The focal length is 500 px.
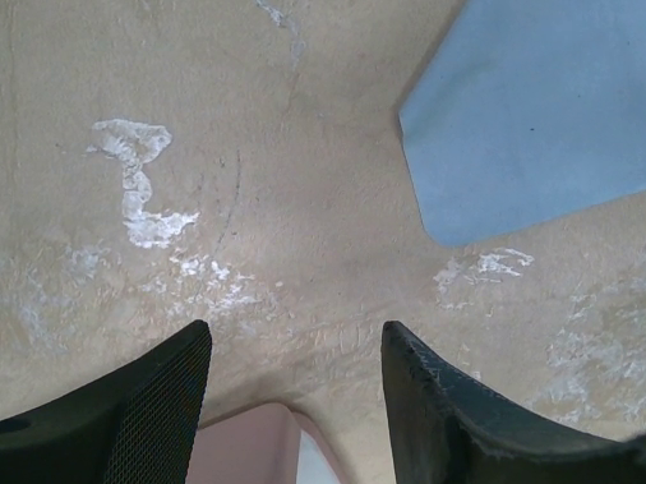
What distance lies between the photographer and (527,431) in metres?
0.071

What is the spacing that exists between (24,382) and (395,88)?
229 millimetres

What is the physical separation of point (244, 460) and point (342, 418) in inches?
2.82

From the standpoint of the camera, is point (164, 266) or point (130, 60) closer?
point (130, 60)

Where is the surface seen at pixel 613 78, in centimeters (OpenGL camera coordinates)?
(12.2, 6.8, -20.7)

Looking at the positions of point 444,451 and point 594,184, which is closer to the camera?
point 444,451

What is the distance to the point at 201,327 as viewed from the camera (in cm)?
13.7

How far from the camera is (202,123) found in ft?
0.700

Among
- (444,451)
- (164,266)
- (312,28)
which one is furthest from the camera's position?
(164,266)

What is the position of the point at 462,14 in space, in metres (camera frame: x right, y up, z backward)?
(0.057, 0.092, -0.201)

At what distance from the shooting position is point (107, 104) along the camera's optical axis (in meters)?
0.211

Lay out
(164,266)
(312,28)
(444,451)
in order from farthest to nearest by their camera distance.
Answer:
(164,266)
(312,28)
(444,451)

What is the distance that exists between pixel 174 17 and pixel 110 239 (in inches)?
3.97

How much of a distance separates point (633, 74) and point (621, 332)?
4.67 inches

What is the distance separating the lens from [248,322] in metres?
0.237

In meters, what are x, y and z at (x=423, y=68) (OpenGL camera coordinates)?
(0.042, 0.072, -0.207)

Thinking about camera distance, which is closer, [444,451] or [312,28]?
[444,451]

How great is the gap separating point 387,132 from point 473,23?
5.5 cm

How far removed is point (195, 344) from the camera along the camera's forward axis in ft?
0.413

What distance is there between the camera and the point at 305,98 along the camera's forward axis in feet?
0.691

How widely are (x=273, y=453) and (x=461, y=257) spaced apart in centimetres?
11.8

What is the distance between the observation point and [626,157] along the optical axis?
0.216 metres

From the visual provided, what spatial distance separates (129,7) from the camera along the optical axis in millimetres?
201
